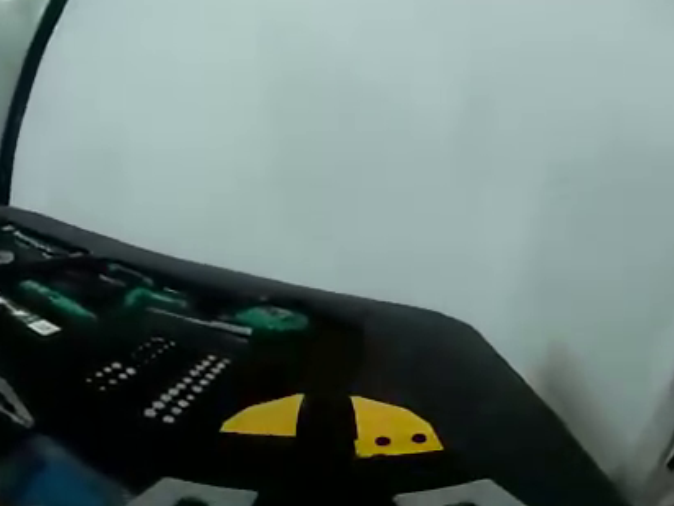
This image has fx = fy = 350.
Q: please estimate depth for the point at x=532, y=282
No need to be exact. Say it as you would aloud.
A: Twenty-two inches
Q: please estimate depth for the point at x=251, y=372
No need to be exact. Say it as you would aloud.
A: Eight inches
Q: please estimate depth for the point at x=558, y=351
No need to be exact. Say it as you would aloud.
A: Twenty-two inches
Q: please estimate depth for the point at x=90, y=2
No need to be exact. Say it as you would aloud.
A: Twenty-four inches
